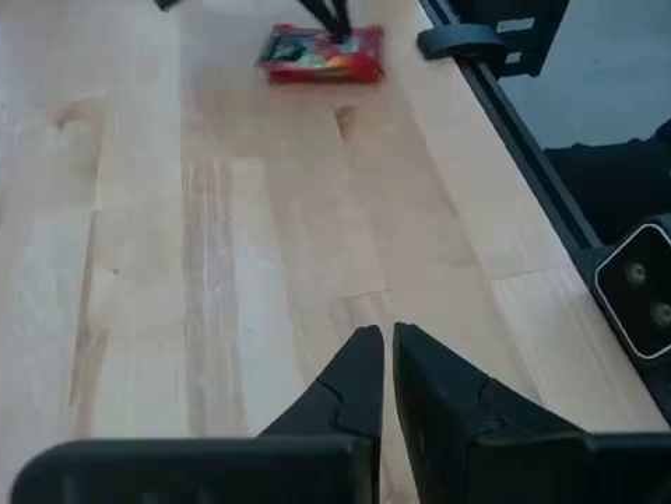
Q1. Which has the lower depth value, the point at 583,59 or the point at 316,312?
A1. It looks like the point at 316,312 is nearer.

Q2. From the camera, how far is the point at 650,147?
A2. The point at 650,147 sits about 56.2 cm away.

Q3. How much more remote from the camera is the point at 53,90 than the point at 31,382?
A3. About 11.3 cm.

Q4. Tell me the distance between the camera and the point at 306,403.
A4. Depth: 6.7 cm.

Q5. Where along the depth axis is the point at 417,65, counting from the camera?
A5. Looks like 30.8 cm.

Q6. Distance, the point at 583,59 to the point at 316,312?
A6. Close to 186.8 cm.

